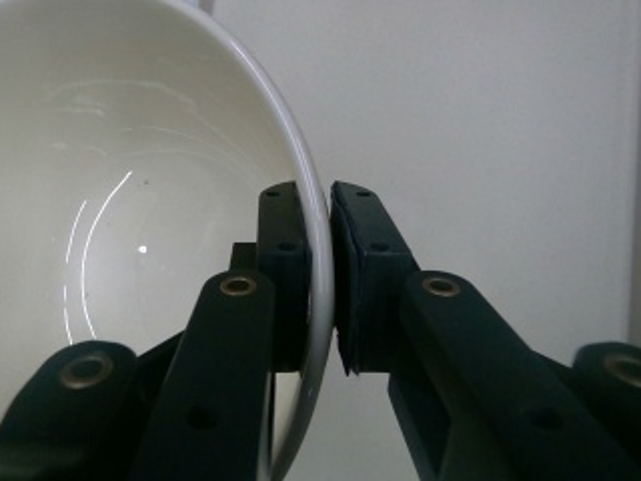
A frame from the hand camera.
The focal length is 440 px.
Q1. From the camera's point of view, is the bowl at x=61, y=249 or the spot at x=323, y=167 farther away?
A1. The spot at x=323, y=167.

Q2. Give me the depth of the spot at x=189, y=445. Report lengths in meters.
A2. 0.046 m.

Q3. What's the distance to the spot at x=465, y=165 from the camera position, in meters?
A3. 0.256 m.

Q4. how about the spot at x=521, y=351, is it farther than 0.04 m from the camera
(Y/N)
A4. Y.

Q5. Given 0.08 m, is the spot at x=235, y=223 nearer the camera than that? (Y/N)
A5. N.

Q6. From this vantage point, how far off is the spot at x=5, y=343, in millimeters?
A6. 158 mm.

